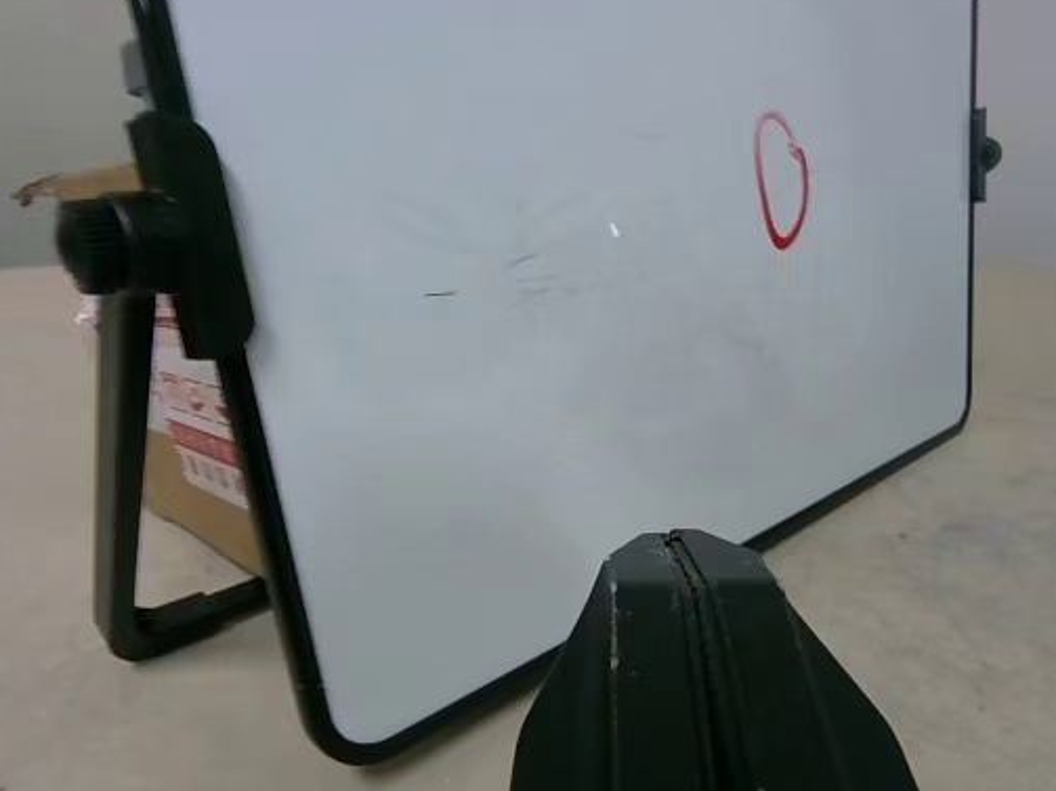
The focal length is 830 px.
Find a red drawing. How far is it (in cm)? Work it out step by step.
Pixel: (782, 238)
Endpoints: (783, 114), (783, 248)
Apparent size = 248 - 114 = 134 px
Actual size ≈ 3.6 cm
Depth = focal length × actual size / apparent size = 830 × 3.6 / 134 = 22.3 cm
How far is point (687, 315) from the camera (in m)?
0.207
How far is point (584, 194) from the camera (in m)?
0.180
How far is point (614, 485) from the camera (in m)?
0.197
